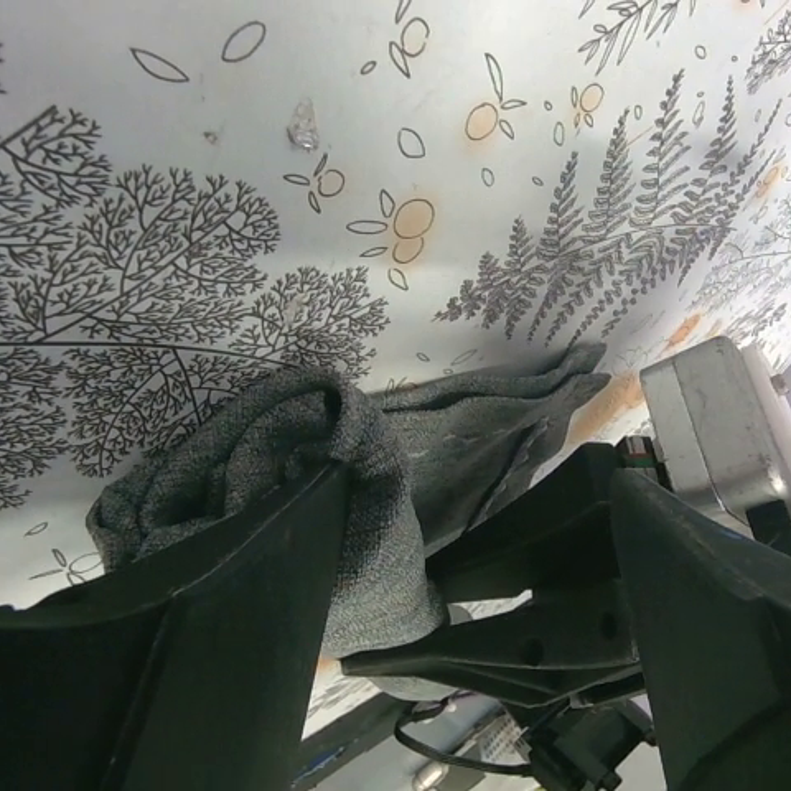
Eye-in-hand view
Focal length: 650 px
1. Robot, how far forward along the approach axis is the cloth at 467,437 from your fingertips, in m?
0.048 m in the pointing direction.
